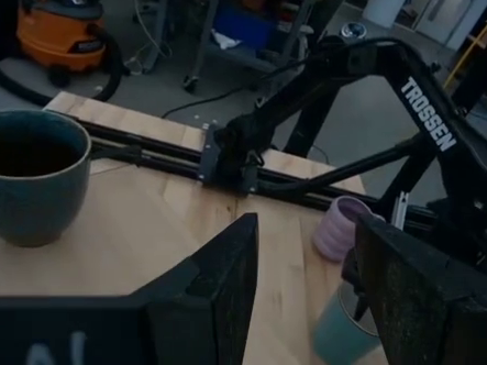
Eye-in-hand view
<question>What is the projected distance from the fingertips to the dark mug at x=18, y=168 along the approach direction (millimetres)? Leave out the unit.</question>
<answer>234</answer>
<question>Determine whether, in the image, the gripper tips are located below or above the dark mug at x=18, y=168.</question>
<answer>below</answer>
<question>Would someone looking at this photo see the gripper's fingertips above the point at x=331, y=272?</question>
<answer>yes</answer>
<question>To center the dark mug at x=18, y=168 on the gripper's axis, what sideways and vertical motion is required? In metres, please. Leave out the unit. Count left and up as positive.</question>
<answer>[0.273, -0.063]</answer>
